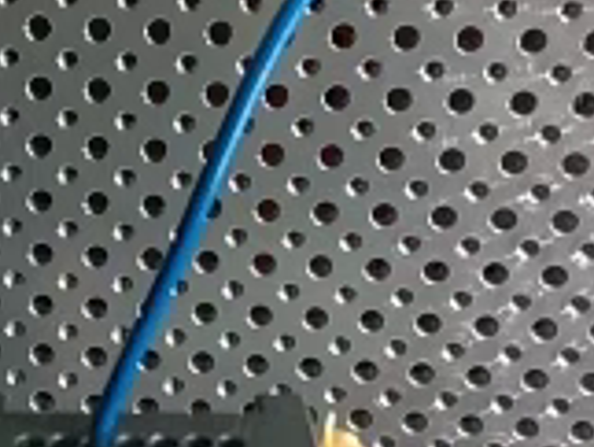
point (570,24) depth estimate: 38 cm.
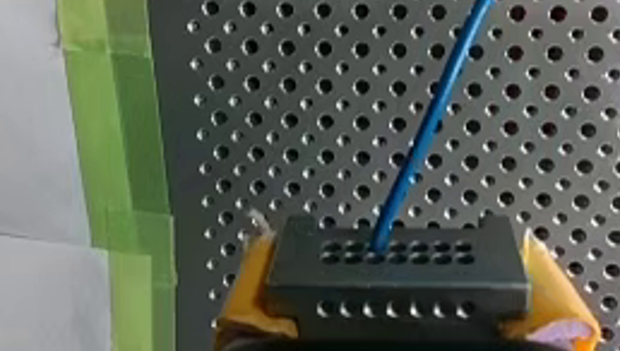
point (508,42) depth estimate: 36 cm.
